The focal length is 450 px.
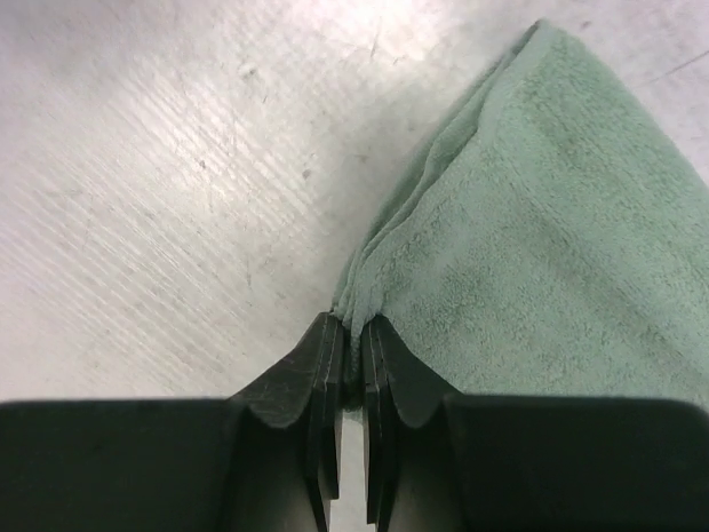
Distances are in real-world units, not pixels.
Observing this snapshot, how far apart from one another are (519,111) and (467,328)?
7.3 centimetres

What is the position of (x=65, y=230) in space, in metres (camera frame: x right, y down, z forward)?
(-0.108, -0.013, 0.167)

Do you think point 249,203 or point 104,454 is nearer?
point 104,454

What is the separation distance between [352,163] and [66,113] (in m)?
0.100

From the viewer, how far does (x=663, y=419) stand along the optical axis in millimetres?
31

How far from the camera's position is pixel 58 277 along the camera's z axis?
17.4cm

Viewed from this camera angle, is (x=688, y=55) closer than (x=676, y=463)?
No

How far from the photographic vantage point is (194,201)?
0.161 metres

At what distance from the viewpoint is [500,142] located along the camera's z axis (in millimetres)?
138

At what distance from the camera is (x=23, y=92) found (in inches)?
5.94

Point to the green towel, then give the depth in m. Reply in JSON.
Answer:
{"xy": [563, 252], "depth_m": 0.146}

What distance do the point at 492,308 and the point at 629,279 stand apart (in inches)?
1.79

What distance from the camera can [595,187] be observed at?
14.0 centimetres

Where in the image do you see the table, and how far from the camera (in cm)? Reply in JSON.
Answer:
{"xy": [368, 36], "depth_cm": 14.1}

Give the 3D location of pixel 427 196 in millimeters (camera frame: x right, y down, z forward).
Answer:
(23, -22, 143)

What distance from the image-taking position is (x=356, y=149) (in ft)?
0.500

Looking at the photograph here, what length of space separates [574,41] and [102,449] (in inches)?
6.12

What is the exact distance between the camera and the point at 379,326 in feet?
0.408
